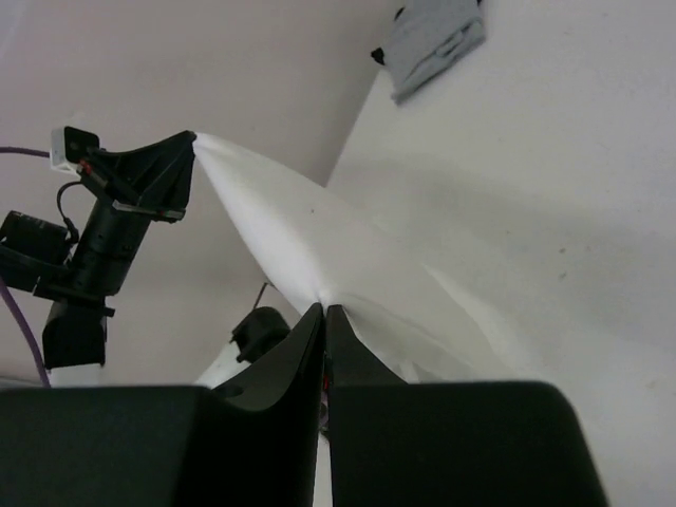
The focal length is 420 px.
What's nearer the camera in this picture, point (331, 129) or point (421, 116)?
point (421, 116)
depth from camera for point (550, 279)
415 millimetres
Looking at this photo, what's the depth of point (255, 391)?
75 millimetres
